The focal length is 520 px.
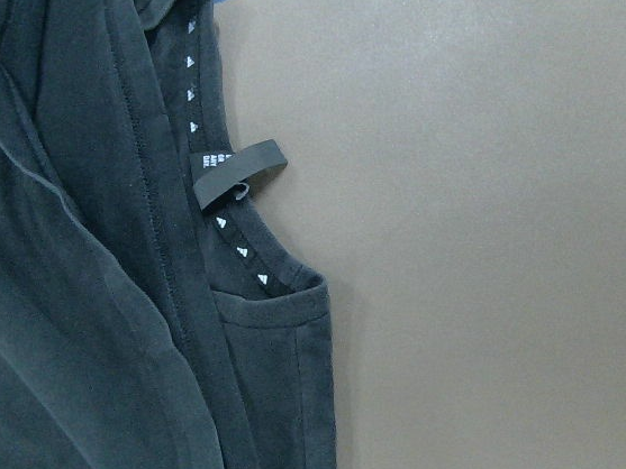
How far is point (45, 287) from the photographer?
0.950 feet

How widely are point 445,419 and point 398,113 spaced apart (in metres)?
0.155

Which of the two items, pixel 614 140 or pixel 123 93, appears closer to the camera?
pixel 614 140

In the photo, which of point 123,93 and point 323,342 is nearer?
point 323,342

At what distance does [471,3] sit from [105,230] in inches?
9.17

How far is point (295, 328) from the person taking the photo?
25.6 centimetres

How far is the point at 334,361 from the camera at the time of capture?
26.2 centimetres

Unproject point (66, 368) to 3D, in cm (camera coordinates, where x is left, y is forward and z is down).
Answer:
(12.8, 26.8, 7.0)

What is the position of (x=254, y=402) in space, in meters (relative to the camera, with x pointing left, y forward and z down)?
(0.030, 0.262, 0.085)

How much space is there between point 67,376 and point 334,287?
0.476 ft

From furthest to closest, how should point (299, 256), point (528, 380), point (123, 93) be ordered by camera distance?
point (123, 93) > point (299, 256) > point (528, 380)

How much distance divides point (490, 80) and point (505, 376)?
0.148m

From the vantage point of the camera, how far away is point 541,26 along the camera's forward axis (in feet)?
0.879

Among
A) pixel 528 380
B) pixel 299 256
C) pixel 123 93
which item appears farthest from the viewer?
pixel 123 93

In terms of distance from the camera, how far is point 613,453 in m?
0.233

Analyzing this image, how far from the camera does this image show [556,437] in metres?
0.238

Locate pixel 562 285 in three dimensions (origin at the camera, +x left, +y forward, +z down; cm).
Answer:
(-11.8, 24.8, 2.4)

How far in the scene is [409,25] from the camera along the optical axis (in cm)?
28.1

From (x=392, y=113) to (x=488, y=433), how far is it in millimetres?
165

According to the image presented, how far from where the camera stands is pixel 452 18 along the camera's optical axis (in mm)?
277

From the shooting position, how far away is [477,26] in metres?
0.274

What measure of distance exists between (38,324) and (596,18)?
12.94 inches

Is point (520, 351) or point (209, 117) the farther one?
point (209, 117)
